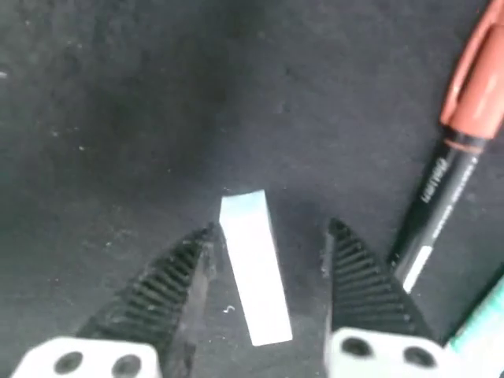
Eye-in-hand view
Prompt: If a tool must reach the small white eraser at <253, 268> from the side not facing the marker at <453, 169>, is that left or right, from the camera's view?
Response: left

Prompt: Which sits closer to the frame's left border: the marker at <453, 169> or the small white eraser at <253, 268>?
Response: the small white eraser

Prompt: To crop the marker at <453, 169> out of the photo while keeping the small white eraser at <253, 268>, which edge should you trim from: top or bottom?
Response: top

